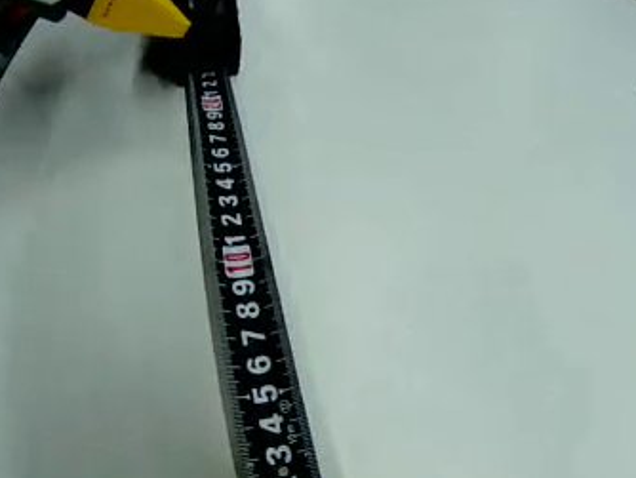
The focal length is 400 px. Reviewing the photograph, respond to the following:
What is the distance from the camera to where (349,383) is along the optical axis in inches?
5.33

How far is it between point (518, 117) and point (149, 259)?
8.81 inches

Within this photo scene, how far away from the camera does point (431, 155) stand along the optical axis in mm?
197

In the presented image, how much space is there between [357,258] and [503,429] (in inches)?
3.52

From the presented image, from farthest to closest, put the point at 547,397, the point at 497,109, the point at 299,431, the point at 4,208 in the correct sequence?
the point at 497,109, the point at 4,208, the point at 547,397, the point at 299,431

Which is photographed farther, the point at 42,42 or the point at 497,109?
the point at 42,42

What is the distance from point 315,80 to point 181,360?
17.1cm

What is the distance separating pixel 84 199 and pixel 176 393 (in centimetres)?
11.2

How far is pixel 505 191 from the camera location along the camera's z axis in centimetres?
18.8

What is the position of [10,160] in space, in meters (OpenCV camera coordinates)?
(-0.189, -0.063, 0.198)

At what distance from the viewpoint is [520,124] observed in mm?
220

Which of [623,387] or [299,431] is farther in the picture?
[623,387]

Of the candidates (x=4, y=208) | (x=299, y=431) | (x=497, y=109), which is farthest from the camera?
(x=497, y=109)

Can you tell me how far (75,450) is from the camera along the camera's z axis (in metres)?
0.116

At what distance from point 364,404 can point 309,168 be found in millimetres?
108

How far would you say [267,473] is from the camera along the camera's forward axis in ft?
0.342

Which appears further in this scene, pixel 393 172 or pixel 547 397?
pixel 393 172

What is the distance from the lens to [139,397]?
12.9 centimetres

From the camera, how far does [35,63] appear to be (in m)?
0.264

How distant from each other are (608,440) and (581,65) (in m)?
0.319

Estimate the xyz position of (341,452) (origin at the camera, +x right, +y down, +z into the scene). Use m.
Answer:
(0.009, 0.072, 0.122)

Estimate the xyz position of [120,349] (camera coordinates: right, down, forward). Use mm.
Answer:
(-77, 40, 138)

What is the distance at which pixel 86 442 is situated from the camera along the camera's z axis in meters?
0.118
